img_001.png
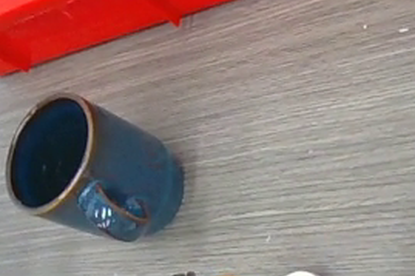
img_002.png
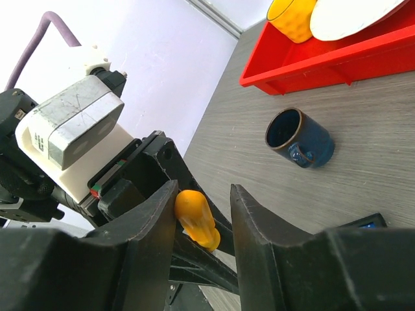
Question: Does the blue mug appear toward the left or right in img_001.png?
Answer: left

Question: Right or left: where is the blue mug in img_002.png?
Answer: right

